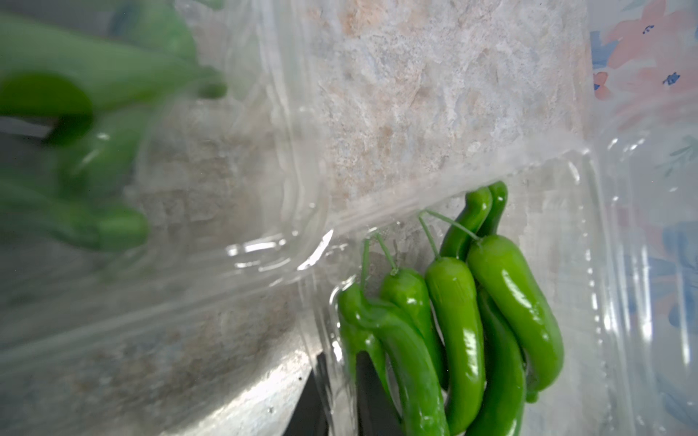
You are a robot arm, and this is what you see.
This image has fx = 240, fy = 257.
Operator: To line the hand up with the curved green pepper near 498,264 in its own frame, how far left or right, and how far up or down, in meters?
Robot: right by 0.070 m; up by 0.022 m
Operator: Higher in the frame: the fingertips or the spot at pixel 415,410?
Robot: the fingertips
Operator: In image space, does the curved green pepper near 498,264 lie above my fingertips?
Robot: yes
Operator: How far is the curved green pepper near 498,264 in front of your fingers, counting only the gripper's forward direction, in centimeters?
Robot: 2.9 cm
